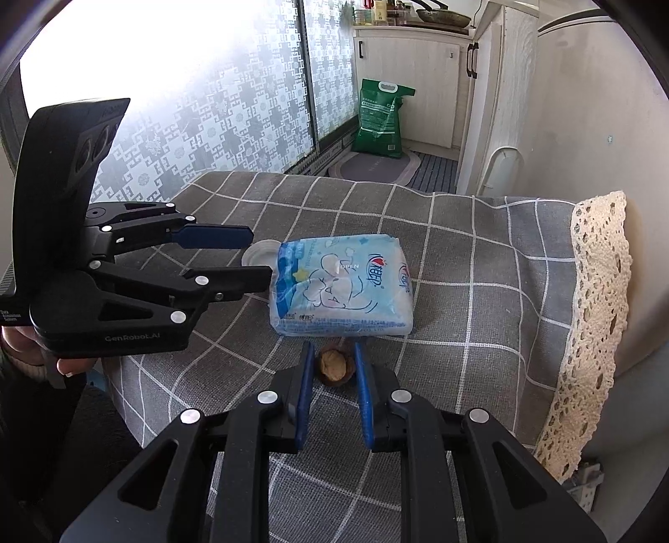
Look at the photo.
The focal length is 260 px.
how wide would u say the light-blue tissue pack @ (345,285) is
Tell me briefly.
Around 7.5 cm, I'd say.
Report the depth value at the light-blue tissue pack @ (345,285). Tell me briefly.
It's about 12.8 cm away.
